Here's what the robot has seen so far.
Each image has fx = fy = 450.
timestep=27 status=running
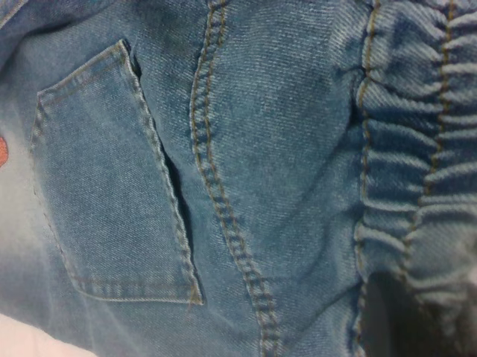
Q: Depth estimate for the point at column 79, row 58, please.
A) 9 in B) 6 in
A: A
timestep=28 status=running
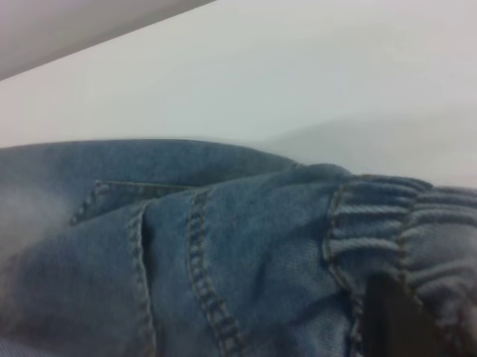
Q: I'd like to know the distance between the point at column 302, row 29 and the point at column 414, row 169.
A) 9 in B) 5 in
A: B
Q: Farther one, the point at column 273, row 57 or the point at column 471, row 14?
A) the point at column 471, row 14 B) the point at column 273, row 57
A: B
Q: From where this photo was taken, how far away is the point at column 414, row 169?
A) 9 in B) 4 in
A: A
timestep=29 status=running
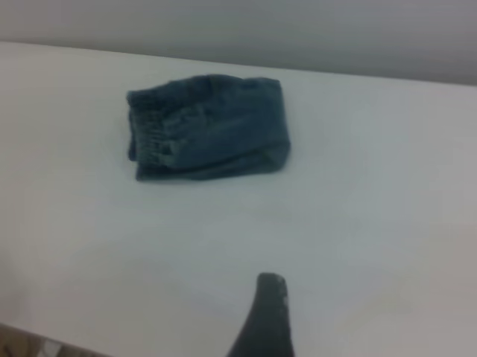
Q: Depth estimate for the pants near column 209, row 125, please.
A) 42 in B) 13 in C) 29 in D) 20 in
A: C
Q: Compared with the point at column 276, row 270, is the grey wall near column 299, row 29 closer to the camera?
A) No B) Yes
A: A
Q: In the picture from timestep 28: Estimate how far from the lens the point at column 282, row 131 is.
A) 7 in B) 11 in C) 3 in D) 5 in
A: B
